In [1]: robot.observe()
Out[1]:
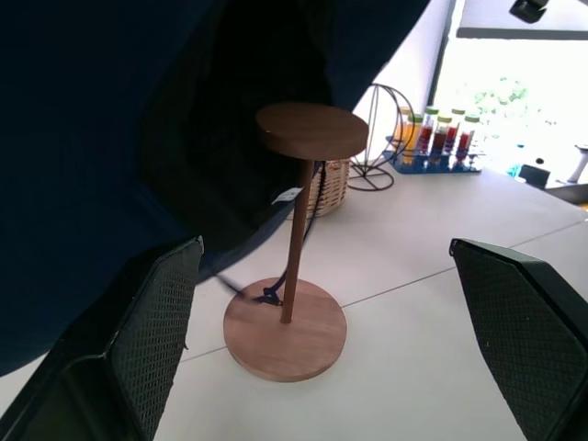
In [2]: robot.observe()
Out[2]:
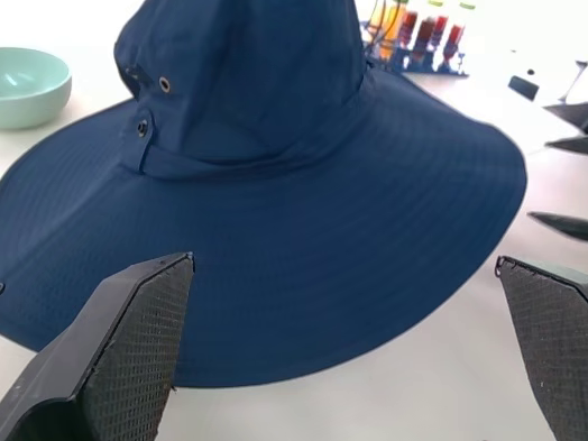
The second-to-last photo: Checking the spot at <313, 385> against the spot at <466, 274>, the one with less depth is the spot at <466, 274>.
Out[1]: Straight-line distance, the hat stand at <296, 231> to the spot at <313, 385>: 6.3 in.
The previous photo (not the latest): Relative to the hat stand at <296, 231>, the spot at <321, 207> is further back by 10.6 in.
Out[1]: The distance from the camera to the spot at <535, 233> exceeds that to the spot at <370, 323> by 7.5 in.
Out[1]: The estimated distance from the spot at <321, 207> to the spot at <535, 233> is 15.0 in.
